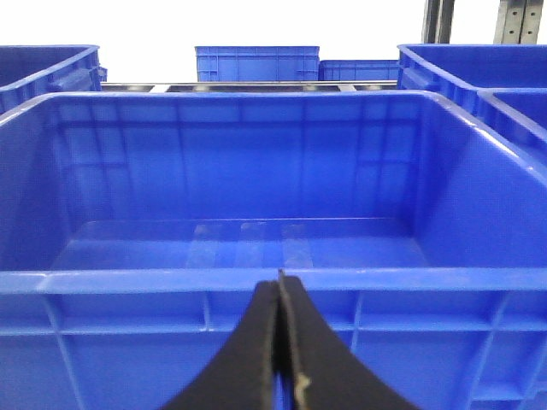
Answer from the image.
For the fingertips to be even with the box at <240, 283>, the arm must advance 6.0 centimetres.
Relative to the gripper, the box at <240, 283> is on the left.
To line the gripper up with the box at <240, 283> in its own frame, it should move 1.7 centimetres left and 2.9 centimetres down.
